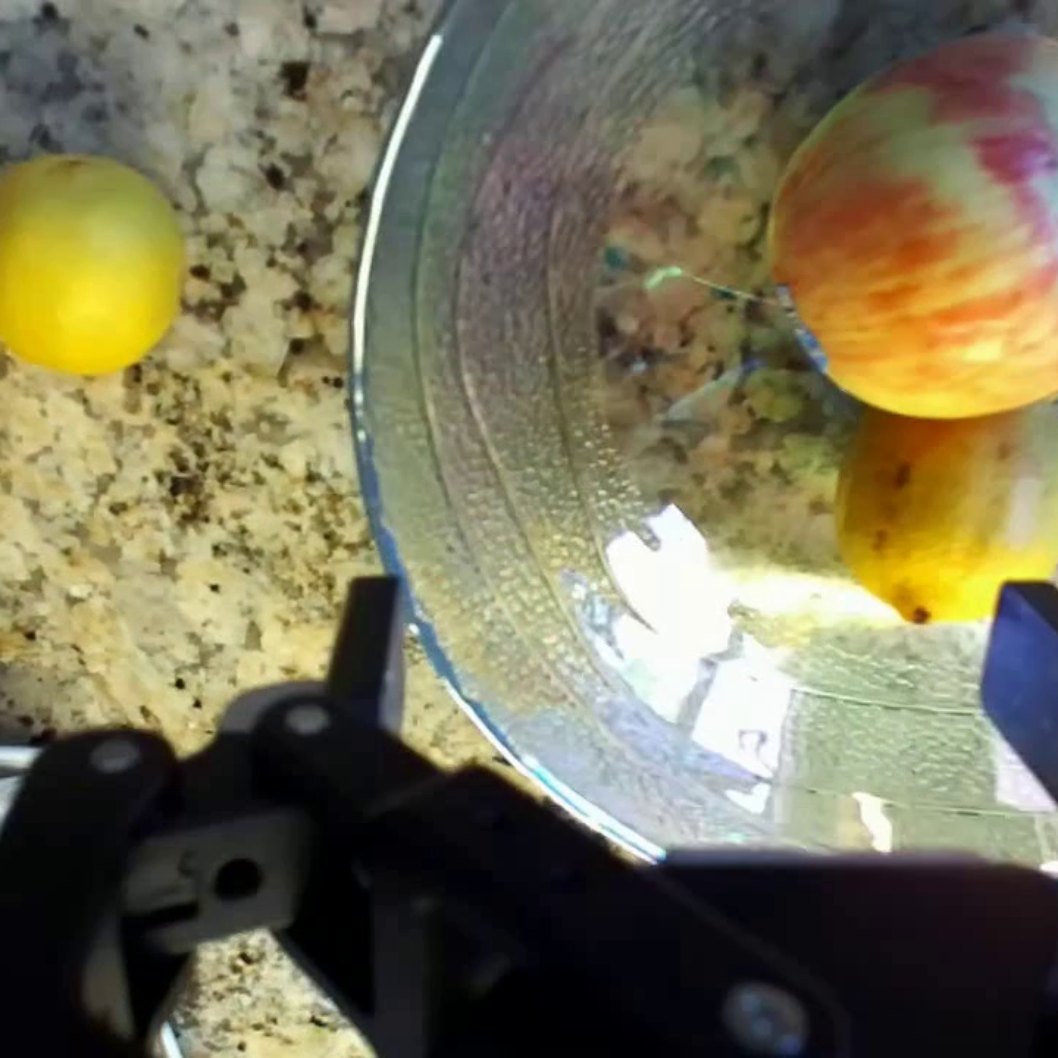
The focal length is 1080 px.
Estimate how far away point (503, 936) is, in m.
0.08
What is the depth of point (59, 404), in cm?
36.7
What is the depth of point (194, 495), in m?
0.38
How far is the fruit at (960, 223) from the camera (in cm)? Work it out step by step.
Real size ≈ 7.6 cm
Opposite edges: (891, 70), (1039, 399)
Size in pixels = √((1039 − 891)² + (399 − 70)²) = 361 px
Distance from the camera = focal length × real size ÷ size in pixels = 1080 × 7.6 ÷ 361 = 22.7 cm
